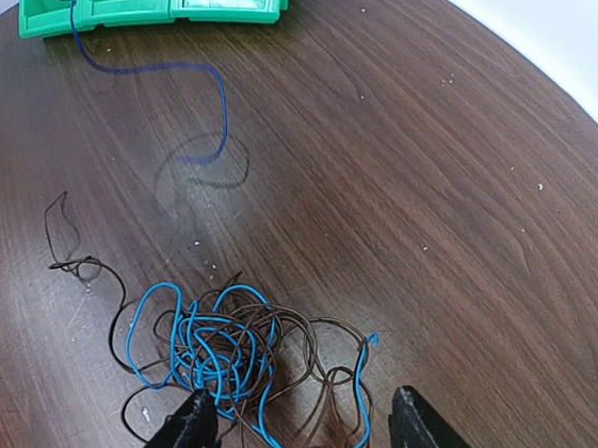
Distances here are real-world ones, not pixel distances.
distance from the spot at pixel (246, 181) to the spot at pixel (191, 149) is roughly 2.3 inches
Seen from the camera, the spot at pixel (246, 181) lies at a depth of 10.7 inches.
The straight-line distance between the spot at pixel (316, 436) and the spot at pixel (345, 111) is 10.0 inches.
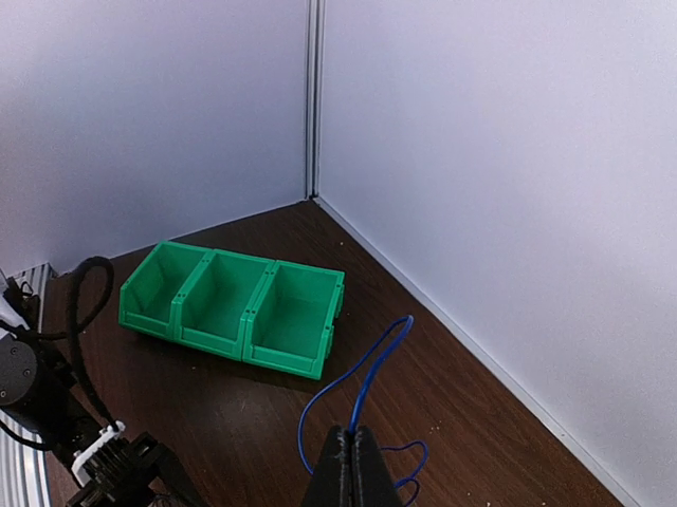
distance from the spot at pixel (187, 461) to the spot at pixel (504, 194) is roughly 22.5 inches
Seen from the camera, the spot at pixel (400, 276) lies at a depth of 28.6 inches.
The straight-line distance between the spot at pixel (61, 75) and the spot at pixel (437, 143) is 28.4 inches.
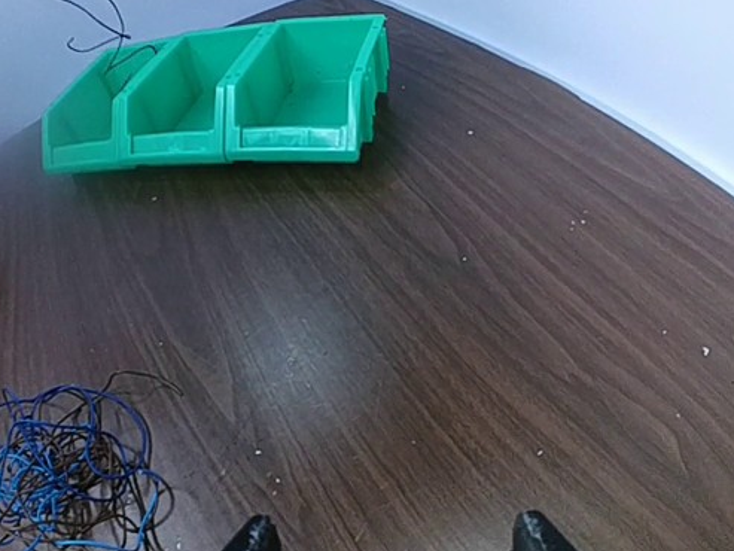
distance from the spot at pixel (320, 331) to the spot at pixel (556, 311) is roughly 6.2 inches
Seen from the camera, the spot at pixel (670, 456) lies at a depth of 9.5 inches.
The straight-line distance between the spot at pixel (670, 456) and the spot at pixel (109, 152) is 20.8 inches.
